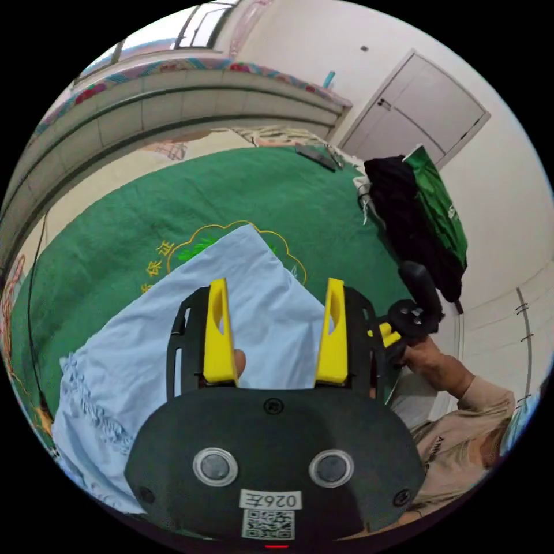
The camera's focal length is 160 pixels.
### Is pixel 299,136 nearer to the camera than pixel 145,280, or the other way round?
pixel 145,280

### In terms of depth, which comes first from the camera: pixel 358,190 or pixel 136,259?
pixel 136,259

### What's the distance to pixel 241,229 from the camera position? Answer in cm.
28.1 cm

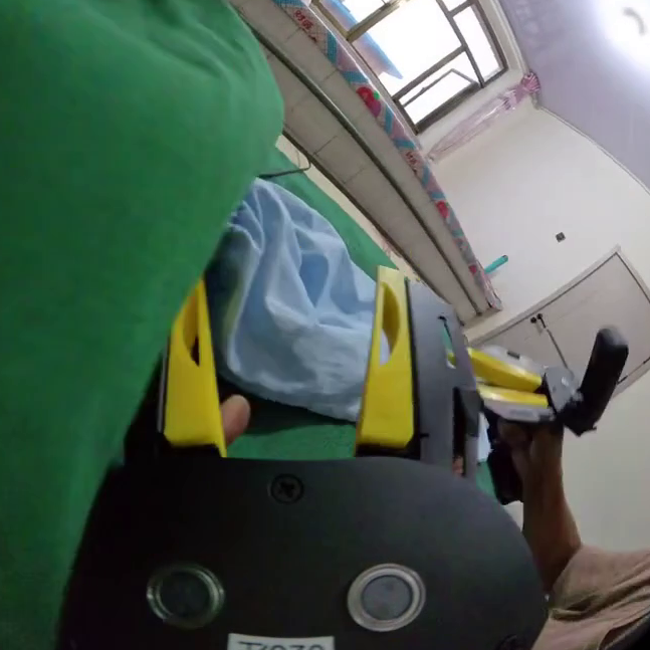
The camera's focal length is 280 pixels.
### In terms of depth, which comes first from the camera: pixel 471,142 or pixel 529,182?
pixel 529,182

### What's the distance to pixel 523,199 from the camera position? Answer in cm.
274.8 cm

